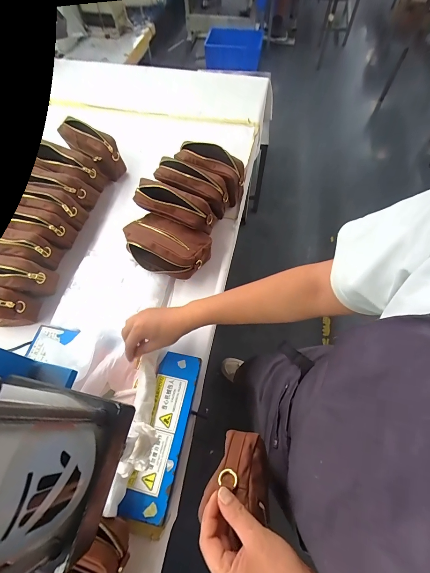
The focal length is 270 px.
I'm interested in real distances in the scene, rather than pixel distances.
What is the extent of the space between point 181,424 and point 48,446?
41.4cm

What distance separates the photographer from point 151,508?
1.396ft

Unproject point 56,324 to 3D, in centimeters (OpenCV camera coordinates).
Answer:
(-33.3, 8.1, 57.6)

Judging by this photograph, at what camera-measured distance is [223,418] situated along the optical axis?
1.218m

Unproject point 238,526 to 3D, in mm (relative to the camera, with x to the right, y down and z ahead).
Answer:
(25, 255, 290)

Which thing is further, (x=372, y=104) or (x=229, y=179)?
(x=372, y=104)

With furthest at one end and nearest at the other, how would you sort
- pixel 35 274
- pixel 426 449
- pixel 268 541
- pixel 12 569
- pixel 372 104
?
1. pixel 372 104
2. pixel 35 274
3. pixel 268 541
4. pixel 426 449
5. pixel 12 569

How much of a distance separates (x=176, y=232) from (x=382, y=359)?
18.83 inches

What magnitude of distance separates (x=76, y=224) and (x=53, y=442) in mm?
676

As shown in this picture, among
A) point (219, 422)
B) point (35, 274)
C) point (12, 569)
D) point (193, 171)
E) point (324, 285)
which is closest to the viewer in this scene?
point (12, 569)

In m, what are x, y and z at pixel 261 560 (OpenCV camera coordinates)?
(0.045, 0.265, 0.264)

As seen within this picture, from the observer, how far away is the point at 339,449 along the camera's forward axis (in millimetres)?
250

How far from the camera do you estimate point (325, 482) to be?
10.25 inches

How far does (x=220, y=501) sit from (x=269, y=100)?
118.6 centimetres

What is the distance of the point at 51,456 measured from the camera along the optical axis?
0.110m

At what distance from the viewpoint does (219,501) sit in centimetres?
30.8

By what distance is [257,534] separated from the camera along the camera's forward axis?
28.3 centimetres

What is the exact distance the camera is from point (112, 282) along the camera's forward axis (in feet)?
2.054

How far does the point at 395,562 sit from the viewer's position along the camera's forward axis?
0.195 meters

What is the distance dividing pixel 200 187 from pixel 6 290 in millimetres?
448

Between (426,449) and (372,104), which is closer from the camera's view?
(426,449)

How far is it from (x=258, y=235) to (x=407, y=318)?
1873 mm

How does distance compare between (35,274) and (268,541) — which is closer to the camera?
(268,541)
